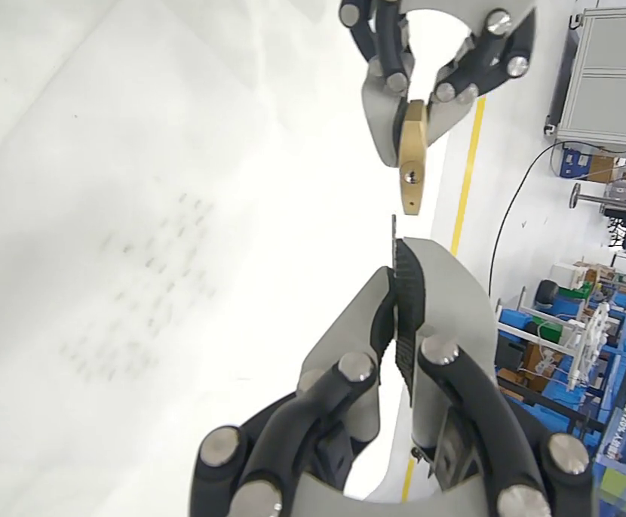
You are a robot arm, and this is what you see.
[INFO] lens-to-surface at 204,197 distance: 284 mm
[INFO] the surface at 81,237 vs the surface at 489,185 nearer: The surface at 81,237
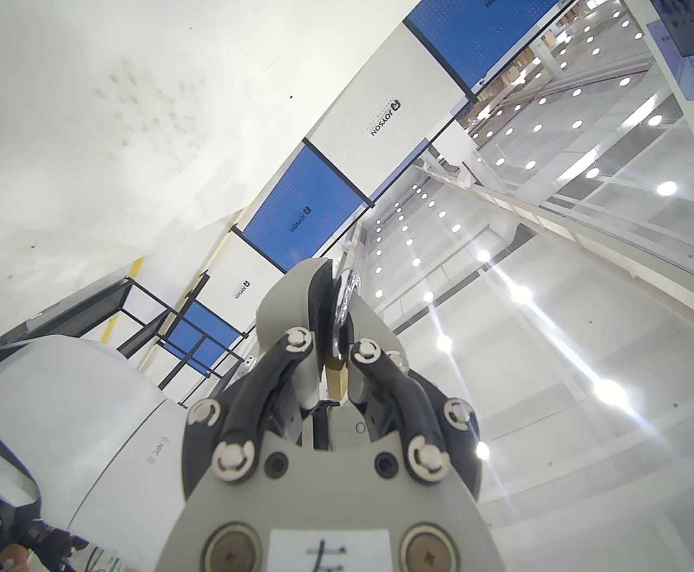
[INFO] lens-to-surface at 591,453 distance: 4909 mm
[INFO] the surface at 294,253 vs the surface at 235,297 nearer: The surface at 294,253
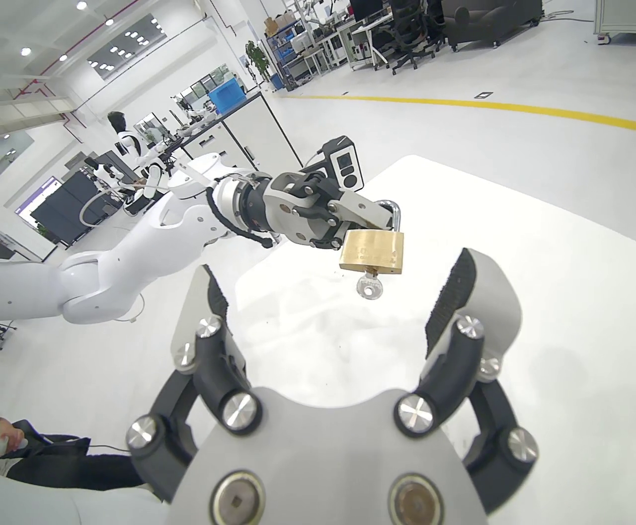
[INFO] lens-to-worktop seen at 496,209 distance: 407 mm
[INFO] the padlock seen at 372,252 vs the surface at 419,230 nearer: The padlock seen at 372,252
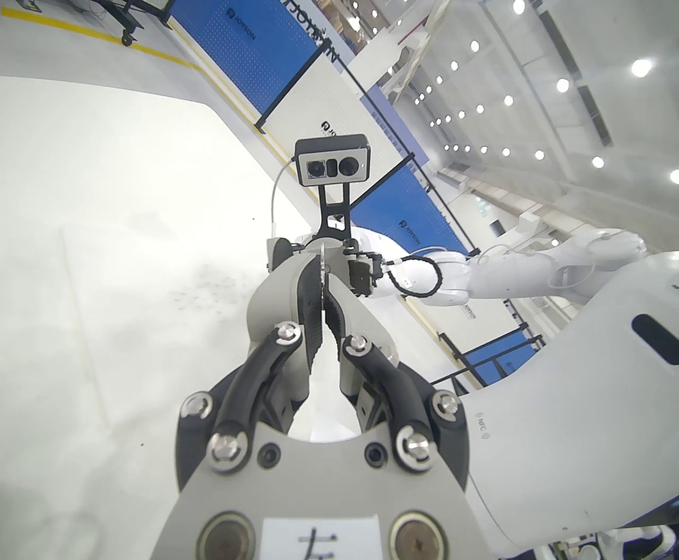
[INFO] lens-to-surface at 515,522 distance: 289 mm
